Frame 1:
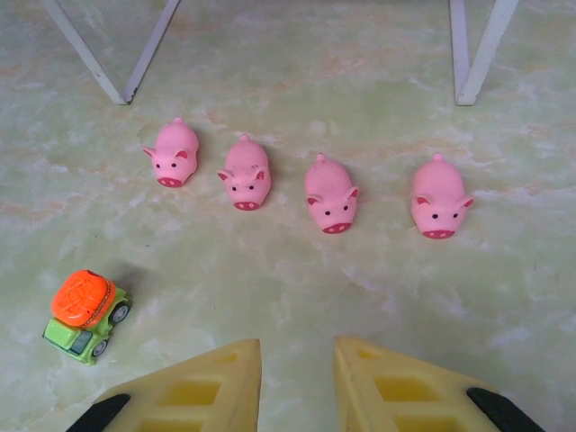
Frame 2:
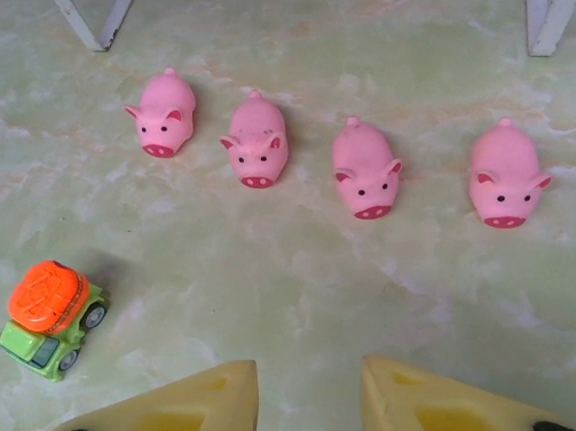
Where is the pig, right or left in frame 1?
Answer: right
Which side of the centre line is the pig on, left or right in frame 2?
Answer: right
